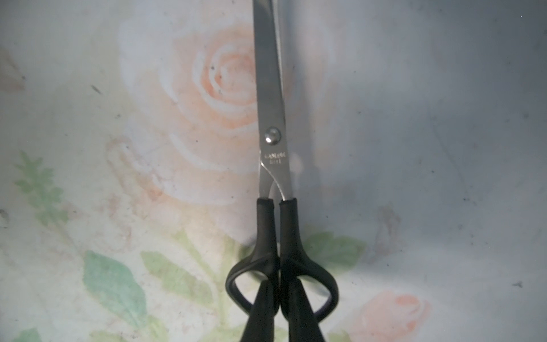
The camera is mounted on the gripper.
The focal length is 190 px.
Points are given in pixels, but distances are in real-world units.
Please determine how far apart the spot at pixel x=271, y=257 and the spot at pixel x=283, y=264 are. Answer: 6 millimeters.
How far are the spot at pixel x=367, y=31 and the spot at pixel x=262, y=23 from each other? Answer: 43 millimeters.
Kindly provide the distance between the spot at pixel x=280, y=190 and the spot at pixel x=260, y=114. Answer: 33 millimeters.
